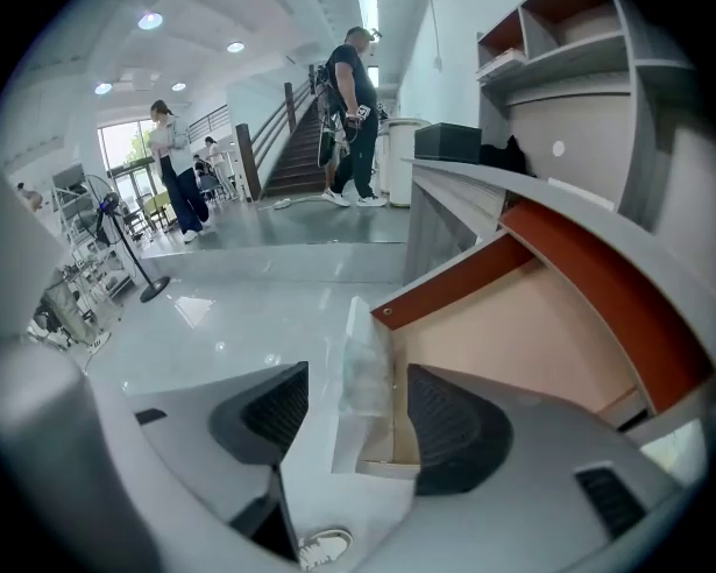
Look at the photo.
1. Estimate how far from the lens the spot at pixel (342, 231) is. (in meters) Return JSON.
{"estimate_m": 1.153}
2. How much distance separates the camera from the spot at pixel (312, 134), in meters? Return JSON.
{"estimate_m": 3.209}
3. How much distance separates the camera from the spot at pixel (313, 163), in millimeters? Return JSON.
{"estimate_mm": 2783}
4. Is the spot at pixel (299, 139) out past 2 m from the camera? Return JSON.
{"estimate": true}
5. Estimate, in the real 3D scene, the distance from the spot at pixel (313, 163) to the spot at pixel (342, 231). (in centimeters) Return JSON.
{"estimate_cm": 259.7}
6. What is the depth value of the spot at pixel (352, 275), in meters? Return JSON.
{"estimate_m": 1.156}
